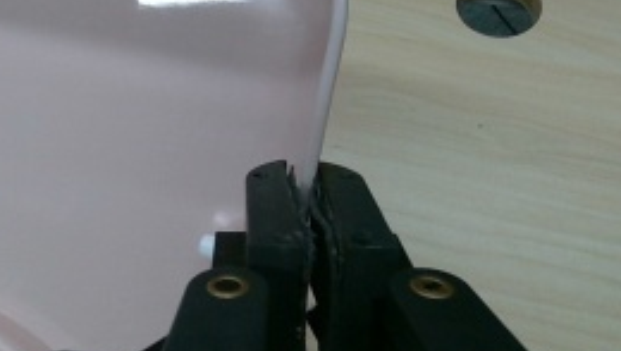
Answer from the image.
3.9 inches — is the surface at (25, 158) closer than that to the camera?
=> no
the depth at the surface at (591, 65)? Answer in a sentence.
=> The range from the camera to the surface at (591, 65) is 12.3 inches.
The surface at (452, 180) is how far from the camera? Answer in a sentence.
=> The distance between the camera and the surface at (452, 180) comes out to 11.4 inches.
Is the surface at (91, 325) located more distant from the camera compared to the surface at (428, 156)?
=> no
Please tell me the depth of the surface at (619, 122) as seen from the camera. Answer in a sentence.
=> The camera sees the surface at (619, 122) at a depth of 11.7 inches.
